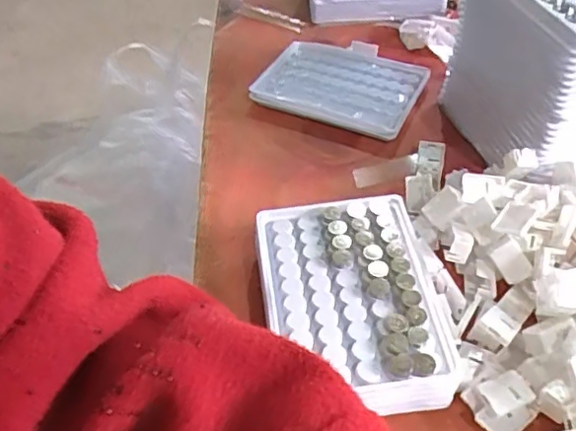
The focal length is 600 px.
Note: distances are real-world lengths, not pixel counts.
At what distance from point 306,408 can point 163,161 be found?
54.4 centimetres

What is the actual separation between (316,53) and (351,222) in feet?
0.721

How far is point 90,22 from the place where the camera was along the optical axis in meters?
1.552

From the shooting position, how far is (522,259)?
358mm

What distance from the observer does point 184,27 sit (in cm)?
142.9

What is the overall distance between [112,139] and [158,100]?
0.084 metres

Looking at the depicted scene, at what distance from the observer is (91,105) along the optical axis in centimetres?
143.4

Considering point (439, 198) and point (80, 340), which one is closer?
point (80, 340)

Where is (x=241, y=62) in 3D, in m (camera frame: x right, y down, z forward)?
(-0.043, -0.139, 0.542)

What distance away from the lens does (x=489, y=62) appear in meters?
0.437

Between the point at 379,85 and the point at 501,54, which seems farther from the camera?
the point at 379,85

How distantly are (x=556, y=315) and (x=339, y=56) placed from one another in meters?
0.295

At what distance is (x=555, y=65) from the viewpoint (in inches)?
15.00

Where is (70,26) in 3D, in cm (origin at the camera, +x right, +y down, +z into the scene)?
(-57.2, -49.8, 156.5)

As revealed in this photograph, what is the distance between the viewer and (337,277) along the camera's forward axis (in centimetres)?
34.8

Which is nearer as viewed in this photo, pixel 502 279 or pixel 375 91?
pixel 502 279

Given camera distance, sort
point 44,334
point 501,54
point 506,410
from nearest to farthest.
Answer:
point 44,334
point 506,410
point 501,54

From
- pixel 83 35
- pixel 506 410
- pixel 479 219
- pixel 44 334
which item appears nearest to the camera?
pixel 44 334

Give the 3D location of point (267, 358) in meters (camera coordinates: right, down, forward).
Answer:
(-0.009, 0.062, 0.258)

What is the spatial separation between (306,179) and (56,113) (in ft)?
3.843

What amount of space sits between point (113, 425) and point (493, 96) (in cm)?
37.0

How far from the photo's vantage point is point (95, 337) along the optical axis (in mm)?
256

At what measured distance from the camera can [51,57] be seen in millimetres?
1550
